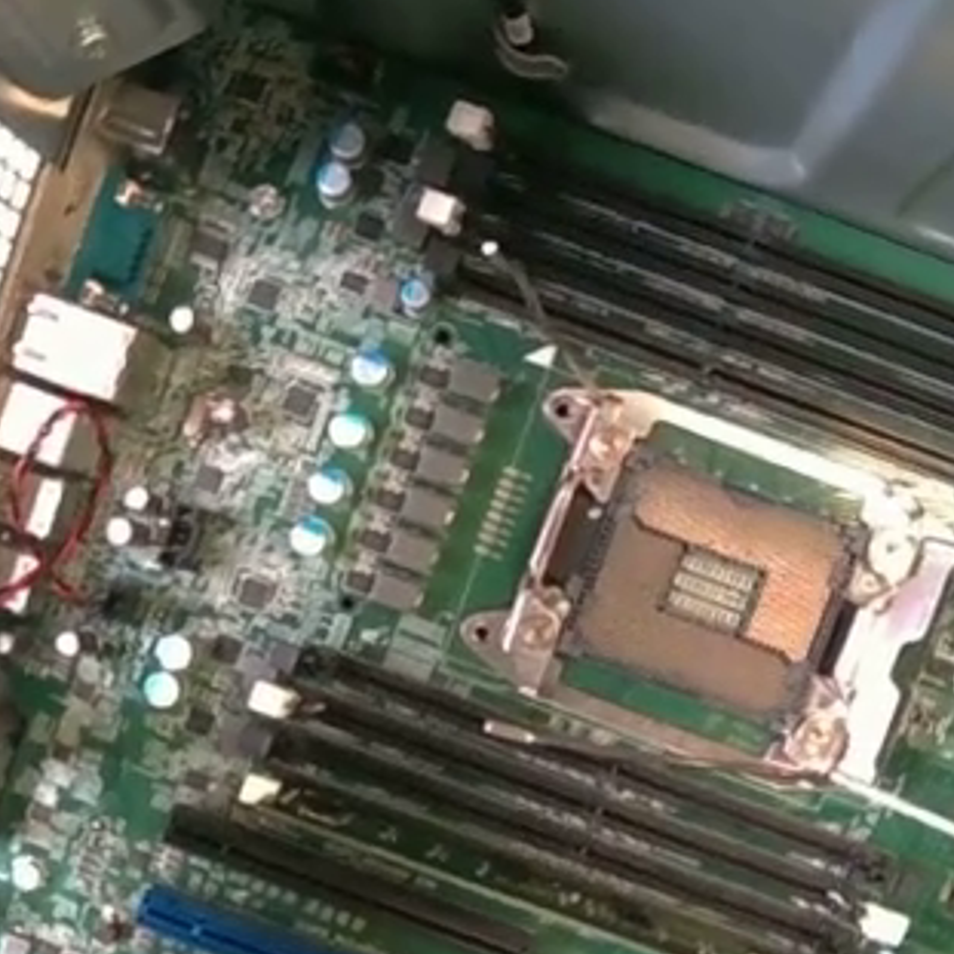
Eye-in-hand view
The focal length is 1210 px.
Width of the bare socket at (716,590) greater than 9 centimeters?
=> no
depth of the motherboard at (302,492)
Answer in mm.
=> 286 millimeters
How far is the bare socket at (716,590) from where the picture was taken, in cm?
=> 28.4 centimeters
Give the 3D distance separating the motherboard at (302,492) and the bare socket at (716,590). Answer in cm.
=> 10.0 centimeters
